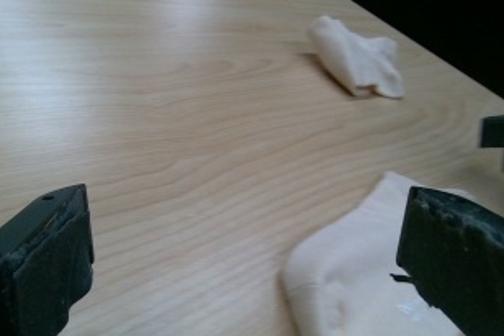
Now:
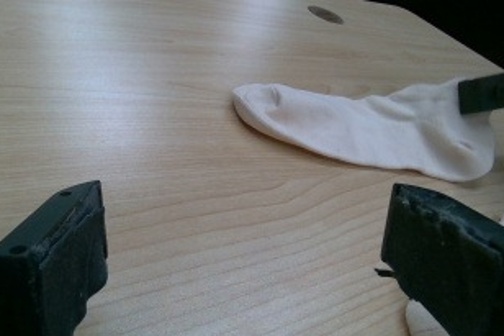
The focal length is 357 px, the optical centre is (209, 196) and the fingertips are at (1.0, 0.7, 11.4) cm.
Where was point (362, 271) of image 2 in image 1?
[247, 241]
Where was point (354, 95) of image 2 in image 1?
[255, 70]
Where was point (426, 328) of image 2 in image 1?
[296, 287]
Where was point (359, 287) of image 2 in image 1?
[240, 257]
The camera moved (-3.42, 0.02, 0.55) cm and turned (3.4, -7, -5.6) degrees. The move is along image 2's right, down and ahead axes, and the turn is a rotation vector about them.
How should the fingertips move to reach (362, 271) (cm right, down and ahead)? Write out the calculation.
Match in image 1: (247, 241)
Lens distortion: small
Corrected for the turn = (247, 241) rotated by (-3.4, 7, 5.6) degrees = (287, 270)
Disparity in x = 287 - 362 = -75 px
Pixels from centre = 287 - 209 = 78 px
Depth = (focal length × move right - pixels from centre × move ahead) / disparity = (357 × (-3.42) - 78 × 0.55) / (-75) = (-1220.94 - 42.9) / (-75) = -1263.84 / (-75) = 16.9 cm
Right of the camera = (x - centre x) × depth / focal length = (362 - 209) × 16.9 / 357 = 7.2 cm
Down from the camera = (y - centre y) × depth / focal length = (271 - 196) × 16.9 / 357 = 3.6 cm
Offset = (right, down, depth) - fingertips = (7.2, 3.6, 16.9) - (1.0, 0.7, 11.4) = (6.2, 2.9, 5.5) cm
Between the fingers? no
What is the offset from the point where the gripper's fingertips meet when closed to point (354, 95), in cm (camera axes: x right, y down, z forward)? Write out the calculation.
Match in image 1: (255, 70)
Lens distortion: small
Corrected for the turn = (255, 70) rotated by (-3.4, 7, 5.6) degrees = (310, 98)
Disparity in x = 310 - 354 = -44 px
Pixels from centre = 310 - 209 = 101 px
Depth = (focal length × move right - pixels from centre × move ahead) / disparity = (357 × (-3.42) - 101 × 0.55) / (-44) = (-1220.94 - 55.55) / (-44) = -1276.49 / (-44) = 29.0 cm
Right of the camera = (x - centre x) × depth / focal length = (354 - 209) × 29.0 / 357 = 11.8 cm
Down from the camera = (y - centre y) × depth / focal length = (95 - 196) × 29.0 / 357 = -8.2 cm
Offset = (right, down, depth) - fingertips = (11.8, -8.2, 29.0) - (1.0, 0.7, 11.4) = (10.8, -8.9, 17.6) cm
Between the fingers? no
